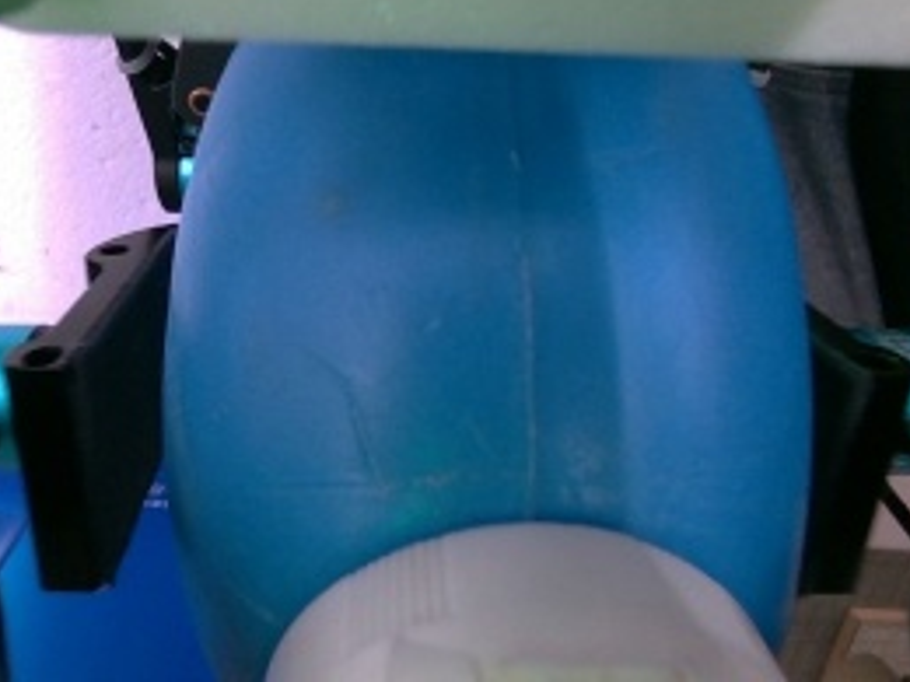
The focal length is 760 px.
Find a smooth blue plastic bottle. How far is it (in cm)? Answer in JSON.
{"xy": [491, 341], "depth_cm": 5.8}
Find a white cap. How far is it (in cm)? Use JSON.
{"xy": [526, 603], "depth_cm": 5.0}
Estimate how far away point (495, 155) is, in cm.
6.1
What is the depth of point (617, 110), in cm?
6.2
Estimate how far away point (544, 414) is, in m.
0.058
